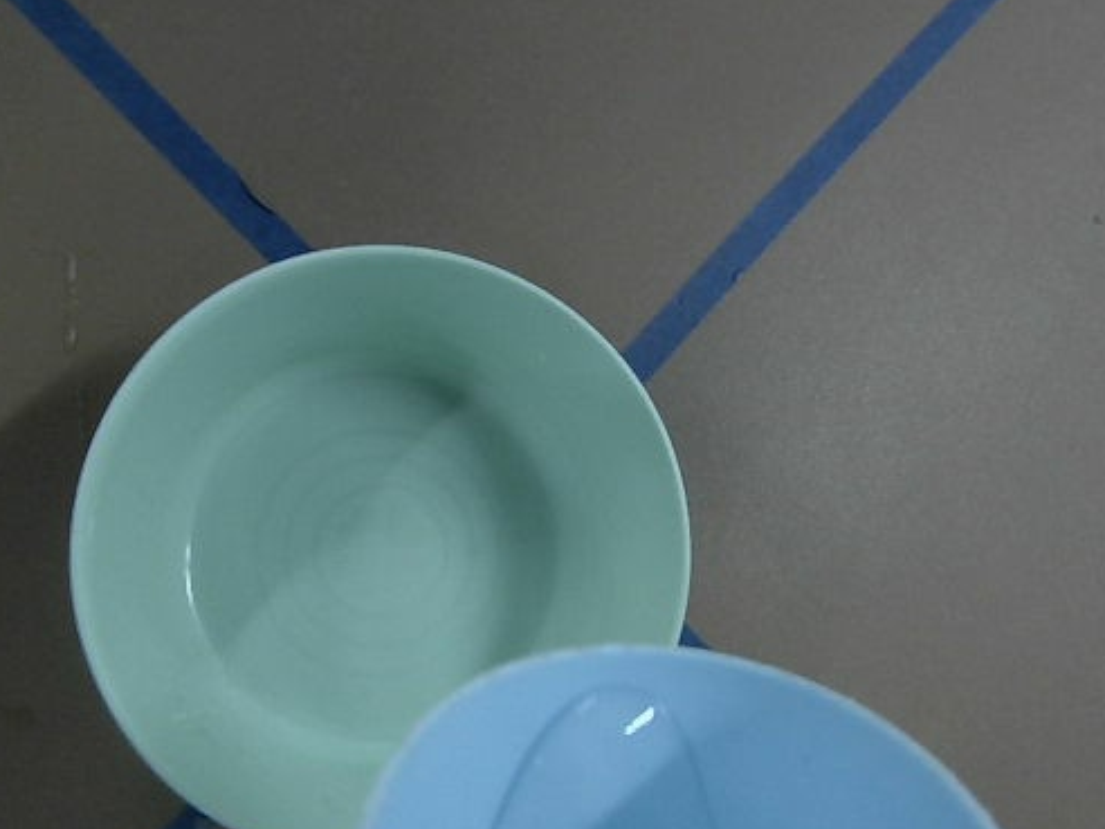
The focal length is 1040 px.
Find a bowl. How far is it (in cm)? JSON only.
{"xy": [382, 479], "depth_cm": 24.1}
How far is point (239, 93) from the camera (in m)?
0.247
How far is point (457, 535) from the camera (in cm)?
24.4
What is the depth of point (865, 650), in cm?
27.2
